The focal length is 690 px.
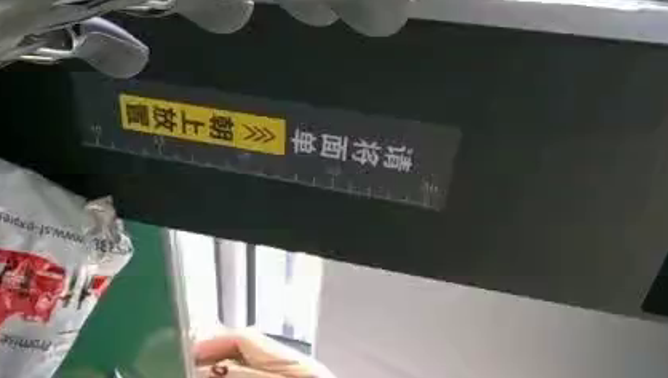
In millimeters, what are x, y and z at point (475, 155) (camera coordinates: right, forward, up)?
(64, 330, 15)

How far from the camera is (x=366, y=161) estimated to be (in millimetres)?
341

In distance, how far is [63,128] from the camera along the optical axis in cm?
36.3

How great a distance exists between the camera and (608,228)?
0.34 m

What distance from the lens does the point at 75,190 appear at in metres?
0.39

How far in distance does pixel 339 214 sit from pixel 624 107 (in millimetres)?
138

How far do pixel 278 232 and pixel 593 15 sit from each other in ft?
0.59

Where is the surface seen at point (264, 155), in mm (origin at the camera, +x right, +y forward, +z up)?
(-36, 349, 17)

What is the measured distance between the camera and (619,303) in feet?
1.19

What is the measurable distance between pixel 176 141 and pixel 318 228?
0.09 m

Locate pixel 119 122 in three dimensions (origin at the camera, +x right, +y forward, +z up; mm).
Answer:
(-114, 354, 36)

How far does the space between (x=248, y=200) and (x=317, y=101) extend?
0.230ft

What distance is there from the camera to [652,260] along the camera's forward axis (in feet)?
1.13

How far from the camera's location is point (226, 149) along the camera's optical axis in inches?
13.81

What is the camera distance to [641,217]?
0.33 meters

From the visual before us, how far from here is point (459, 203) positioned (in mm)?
345
